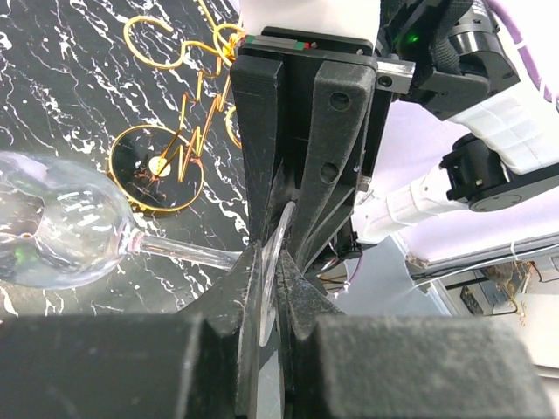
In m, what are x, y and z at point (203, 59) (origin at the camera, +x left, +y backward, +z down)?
(0.151, -0.732, -0.327)

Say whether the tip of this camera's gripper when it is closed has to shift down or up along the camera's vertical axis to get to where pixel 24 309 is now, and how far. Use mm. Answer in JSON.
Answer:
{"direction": "down", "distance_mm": 100}

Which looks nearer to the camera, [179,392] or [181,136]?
[179,392]

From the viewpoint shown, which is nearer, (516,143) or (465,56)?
(465,56)

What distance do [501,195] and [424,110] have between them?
0.399 meters

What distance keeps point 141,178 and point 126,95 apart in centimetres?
16.8

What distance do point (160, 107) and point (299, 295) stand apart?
2.017ft

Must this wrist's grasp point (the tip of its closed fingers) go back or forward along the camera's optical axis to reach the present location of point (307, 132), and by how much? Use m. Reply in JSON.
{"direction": "forward", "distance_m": 0.020}

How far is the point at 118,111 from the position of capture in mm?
574

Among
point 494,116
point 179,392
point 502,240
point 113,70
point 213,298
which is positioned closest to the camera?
point 179,392

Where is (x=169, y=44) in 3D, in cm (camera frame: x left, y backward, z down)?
(21.2, -69.1, -34.2)

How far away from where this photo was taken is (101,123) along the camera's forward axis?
550mm

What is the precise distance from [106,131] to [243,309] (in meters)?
0.555

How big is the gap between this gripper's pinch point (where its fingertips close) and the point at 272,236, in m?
0.029

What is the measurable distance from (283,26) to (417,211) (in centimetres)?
42.6

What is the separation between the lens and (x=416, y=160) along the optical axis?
81.5cm

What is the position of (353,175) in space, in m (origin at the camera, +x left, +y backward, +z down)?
(-0.042, -0.182, -0.019)

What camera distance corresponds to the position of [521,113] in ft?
0.955

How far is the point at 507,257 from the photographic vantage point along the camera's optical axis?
75.7cm

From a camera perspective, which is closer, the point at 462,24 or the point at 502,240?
the point at 462,24

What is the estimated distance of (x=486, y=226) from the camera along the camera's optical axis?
31.07 inches

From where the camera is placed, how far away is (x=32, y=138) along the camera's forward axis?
0.482 m

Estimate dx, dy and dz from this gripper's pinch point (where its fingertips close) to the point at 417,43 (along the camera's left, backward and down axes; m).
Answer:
(-0.092, -0.064, -0.125)

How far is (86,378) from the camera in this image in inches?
1.17

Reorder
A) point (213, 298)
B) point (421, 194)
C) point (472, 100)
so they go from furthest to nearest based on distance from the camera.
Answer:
1. point (421, 194)
2. point (472, 100)
3. point (213, 298)

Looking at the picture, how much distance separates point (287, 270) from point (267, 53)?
0.089m

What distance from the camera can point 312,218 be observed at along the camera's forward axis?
0.531ft
